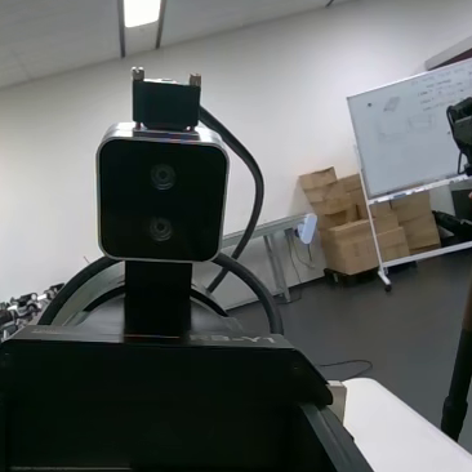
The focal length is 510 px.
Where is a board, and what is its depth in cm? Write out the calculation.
Location: (409, 133)
Endpoints: (415, 77), (442, 178)
Size in the image = √((442 - 415)² + (178 - 77)²) = 105 px
Physical size ≈ 93.0 cm
Depth = focal length × physical size / size in the image = 510 × 93.0 / 105 = 451.7 cm
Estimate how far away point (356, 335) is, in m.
3.58
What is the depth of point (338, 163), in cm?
500.1
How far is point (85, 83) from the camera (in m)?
4.79
